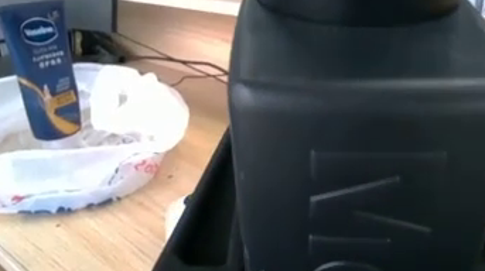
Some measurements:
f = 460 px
### Quick question, how long is the blue tube? [inches] Round it.
6 inches

### How much distance separates the camera from the blue tube? [inches] Round it.
21 inches

